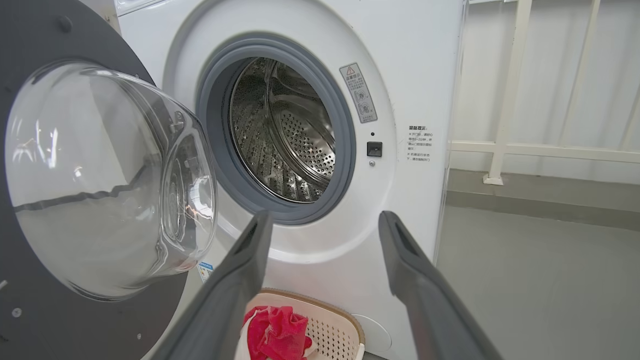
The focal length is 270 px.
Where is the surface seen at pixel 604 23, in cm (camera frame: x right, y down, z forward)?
(106.5, -59.1, 99.1)

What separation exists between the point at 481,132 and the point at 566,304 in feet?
2.76

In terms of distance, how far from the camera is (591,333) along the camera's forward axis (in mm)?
587

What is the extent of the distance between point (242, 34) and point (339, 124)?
0.21m

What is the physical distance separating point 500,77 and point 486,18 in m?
0.25

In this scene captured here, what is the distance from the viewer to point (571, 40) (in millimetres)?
1063

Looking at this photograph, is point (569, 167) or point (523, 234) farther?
point (569, 167)

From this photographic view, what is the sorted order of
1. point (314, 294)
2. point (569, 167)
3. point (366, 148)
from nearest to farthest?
point (366, 148) < point (314, 294) < point (569, 167)

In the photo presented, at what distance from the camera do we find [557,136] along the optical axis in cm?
117.5

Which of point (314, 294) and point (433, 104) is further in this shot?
point (314, 294)

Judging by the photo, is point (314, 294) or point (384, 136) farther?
point (314, 294)

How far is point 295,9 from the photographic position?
0.38 m

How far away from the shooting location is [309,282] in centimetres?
55.4

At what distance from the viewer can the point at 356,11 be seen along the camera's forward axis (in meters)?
0.34

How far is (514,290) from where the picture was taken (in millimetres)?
734

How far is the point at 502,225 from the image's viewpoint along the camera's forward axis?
1.04 m

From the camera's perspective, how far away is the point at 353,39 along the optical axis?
361 mm

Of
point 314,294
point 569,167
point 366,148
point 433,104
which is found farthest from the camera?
point 569,167

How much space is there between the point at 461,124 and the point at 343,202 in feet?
3.61

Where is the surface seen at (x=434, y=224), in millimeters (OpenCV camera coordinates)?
(166, 66, 391)

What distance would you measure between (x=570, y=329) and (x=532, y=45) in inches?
42.92

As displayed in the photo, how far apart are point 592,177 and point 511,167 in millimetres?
321

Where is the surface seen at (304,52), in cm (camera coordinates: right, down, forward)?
(-2.4, -18.7, 40.5)
